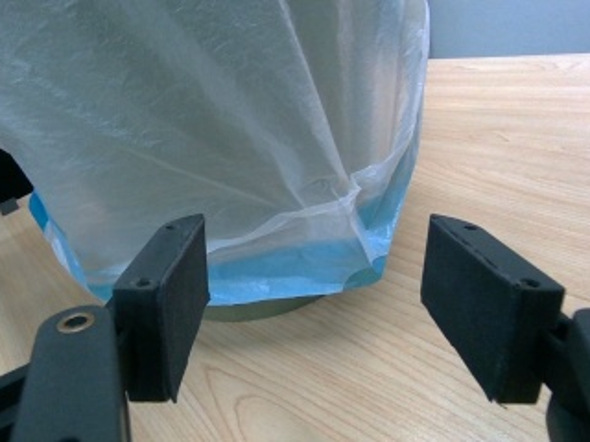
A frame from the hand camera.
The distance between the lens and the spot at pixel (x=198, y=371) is 21 cm.
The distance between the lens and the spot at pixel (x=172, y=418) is 19 cm.
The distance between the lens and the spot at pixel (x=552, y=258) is 22 cm.
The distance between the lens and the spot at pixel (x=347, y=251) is 18 cm.
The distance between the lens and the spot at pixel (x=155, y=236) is 9 cm.
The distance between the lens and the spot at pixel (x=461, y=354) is 9 cm.
